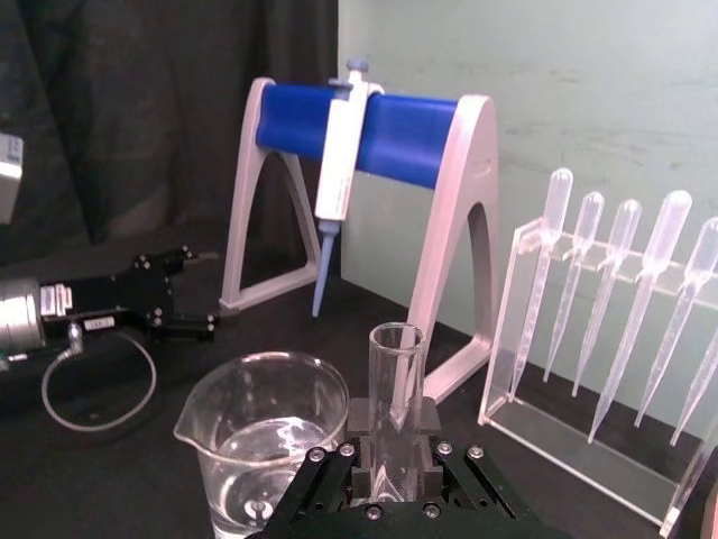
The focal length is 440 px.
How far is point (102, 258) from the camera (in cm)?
70.2
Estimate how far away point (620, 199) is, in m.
0.651
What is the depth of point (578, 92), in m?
0.642
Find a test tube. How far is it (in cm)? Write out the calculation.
Location: (399, 365)
Edges: (369, 412), (420, 412)
Size in the image = 420 - 369 = 51 px
True size: about 1.6 cm
Distance = focal length * true size / size in the image = 440 * 1.6 / 51 = 13.8 cm
